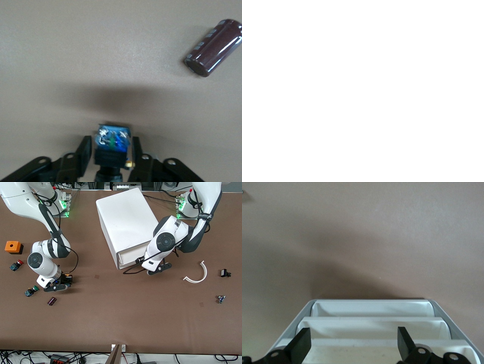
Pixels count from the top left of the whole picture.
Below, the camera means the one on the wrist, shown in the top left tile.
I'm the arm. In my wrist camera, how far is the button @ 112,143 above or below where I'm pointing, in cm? up by 0.5
